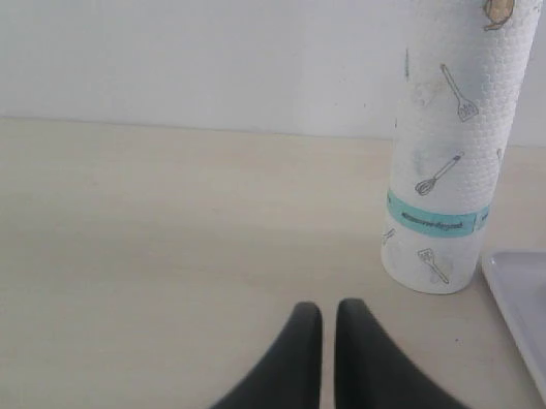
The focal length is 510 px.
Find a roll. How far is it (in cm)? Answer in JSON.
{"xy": [465, 57], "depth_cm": 31.4}
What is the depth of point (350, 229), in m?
0.50
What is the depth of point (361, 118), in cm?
67.7
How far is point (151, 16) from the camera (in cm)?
60.2
